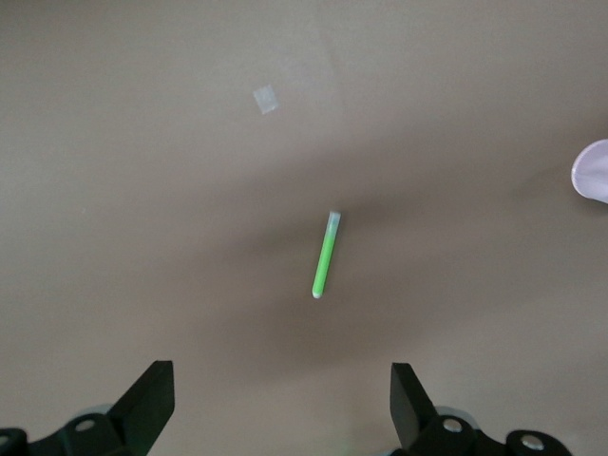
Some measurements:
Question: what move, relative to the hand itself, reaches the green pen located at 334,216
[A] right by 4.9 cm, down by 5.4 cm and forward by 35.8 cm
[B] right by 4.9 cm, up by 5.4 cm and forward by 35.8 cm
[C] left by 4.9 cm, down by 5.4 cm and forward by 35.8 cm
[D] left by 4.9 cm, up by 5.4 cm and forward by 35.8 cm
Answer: B

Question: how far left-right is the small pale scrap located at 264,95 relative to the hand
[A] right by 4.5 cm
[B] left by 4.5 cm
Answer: B

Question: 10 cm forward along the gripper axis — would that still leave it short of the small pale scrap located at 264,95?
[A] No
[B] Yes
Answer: B

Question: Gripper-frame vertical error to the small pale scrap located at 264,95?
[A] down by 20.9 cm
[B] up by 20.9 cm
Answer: B

